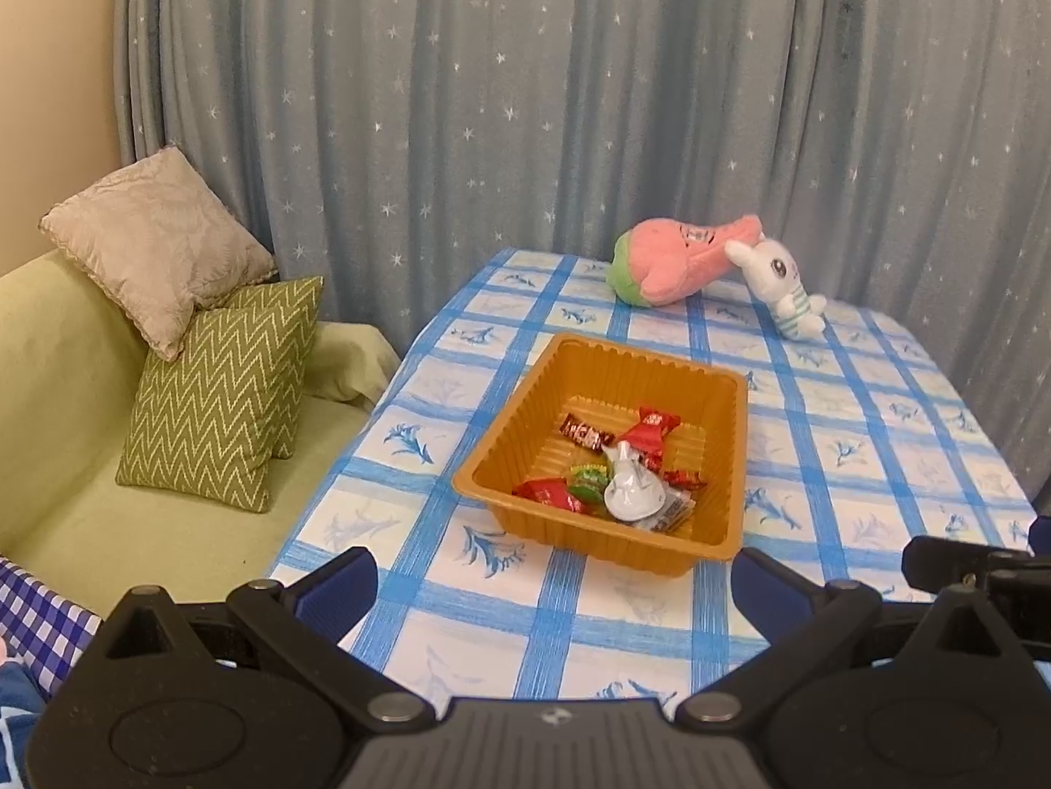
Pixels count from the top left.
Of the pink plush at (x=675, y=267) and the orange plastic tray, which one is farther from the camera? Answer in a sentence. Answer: The pink plush is deeper.
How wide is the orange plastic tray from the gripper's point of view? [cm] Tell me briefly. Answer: About 21.4 cm across.
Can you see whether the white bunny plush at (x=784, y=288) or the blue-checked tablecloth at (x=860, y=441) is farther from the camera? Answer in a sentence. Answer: I think the white bunny plush.
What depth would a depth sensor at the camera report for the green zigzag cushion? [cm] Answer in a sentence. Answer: It's about 83.6 cm away.
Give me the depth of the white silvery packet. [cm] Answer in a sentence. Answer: I'd say 44.6 cm.
